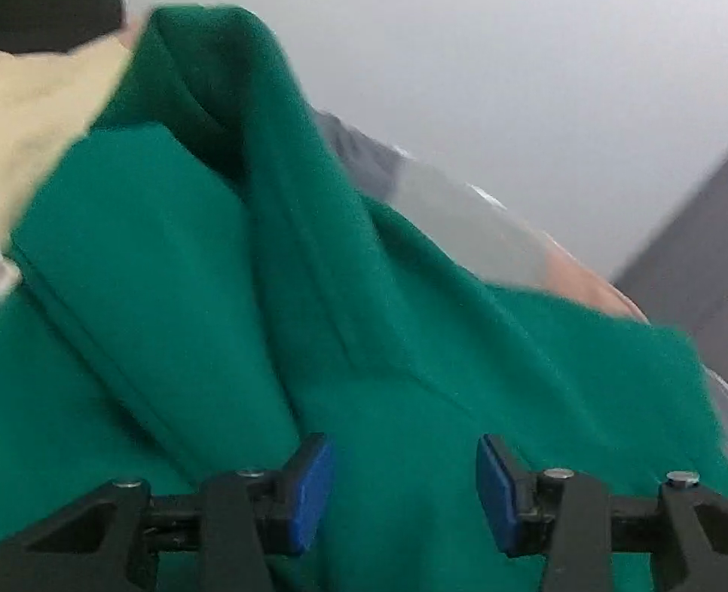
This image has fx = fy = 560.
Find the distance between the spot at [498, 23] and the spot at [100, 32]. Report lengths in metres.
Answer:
1.271 m
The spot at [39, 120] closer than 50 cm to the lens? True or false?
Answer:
true
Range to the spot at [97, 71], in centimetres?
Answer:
35.1 cm
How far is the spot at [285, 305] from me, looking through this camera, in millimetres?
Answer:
199 mm
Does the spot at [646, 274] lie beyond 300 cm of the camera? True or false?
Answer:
false
